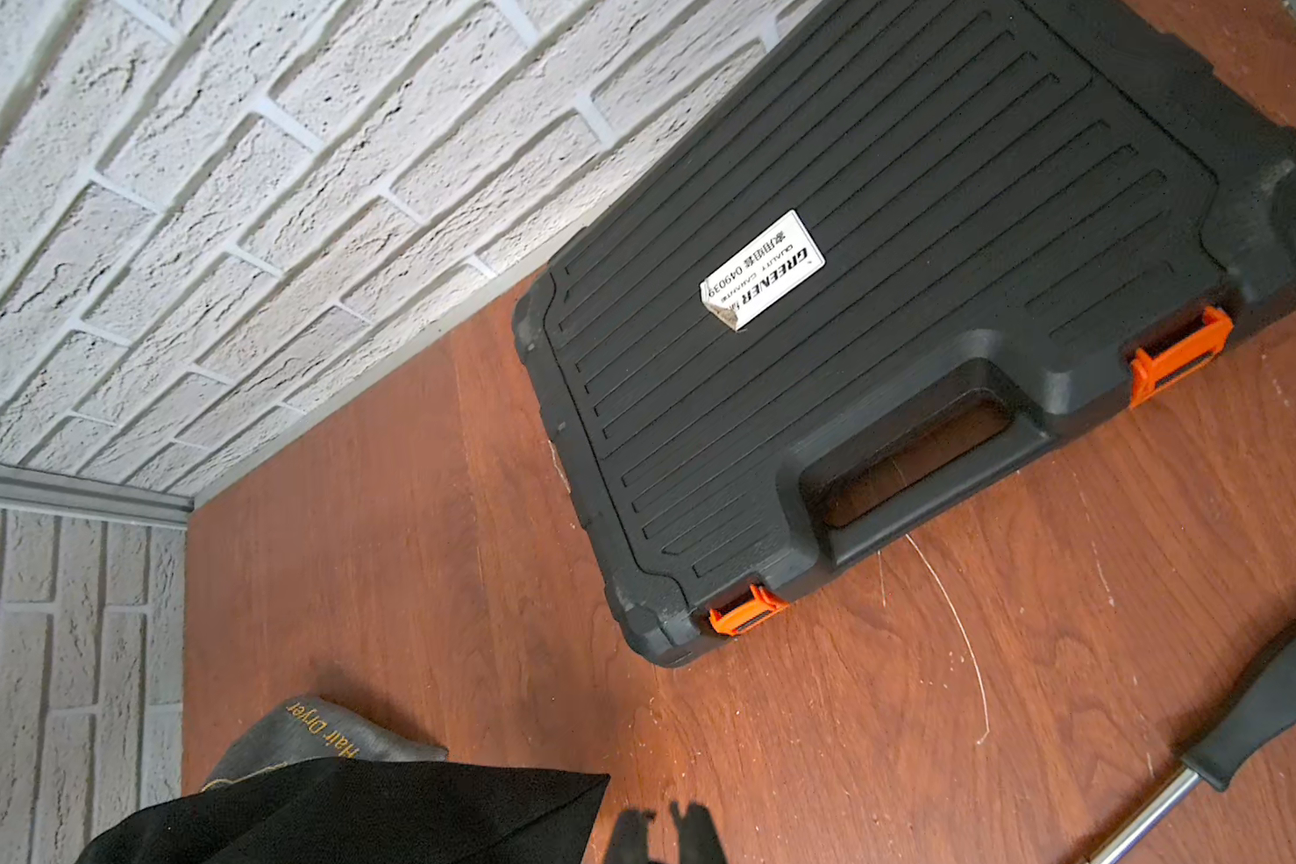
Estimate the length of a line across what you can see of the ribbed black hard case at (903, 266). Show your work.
Actual size ≈ 25.2 cm
Edge pixels: (777, 48), (1020, 466)
Apparent size = sqrt((1020 - 777)^2 + (466 - 48)^2) = 484 px
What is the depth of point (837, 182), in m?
0.305
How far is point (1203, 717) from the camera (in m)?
0.268
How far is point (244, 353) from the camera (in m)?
0.588
